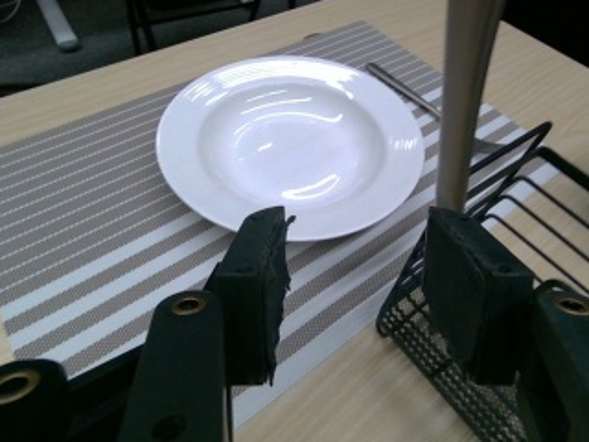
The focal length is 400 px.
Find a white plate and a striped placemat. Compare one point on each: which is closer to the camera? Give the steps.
White plate: pixel (289, 133), depth ~ 35.8 cm
Striped placemat: pixel (94, 244), depth ~ 28.4 cm
Compare the depths: 28.4 < 35.8
Closer to the camera: striped placemat
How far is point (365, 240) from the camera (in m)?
0.307
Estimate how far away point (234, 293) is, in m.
0.072
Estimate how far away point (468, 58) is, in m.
0.103
